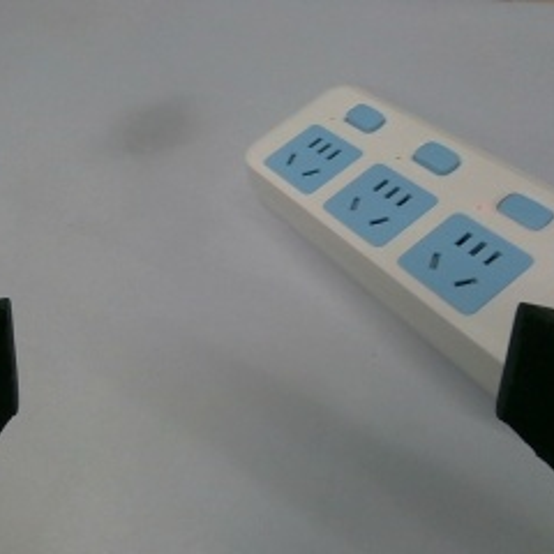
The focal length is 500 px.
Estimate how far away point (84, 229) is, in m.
0.294
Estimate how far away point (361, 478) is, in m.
0.179
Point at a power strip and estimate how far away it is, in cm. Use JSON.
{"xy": [455, 236], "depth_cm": 18.9}
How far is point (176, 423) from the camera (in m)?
0.212
